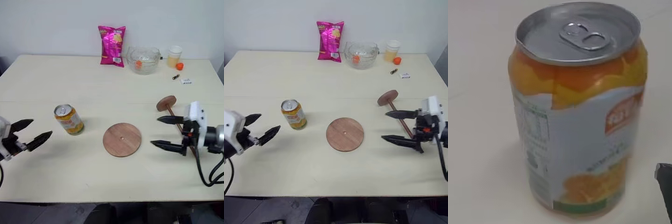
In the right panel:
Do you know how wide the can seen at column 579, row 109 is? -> About 5.6 cm
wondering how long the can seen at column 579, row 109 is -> About 11.0 cm
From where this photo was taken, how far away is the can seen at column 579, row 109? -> About 12.8 cm
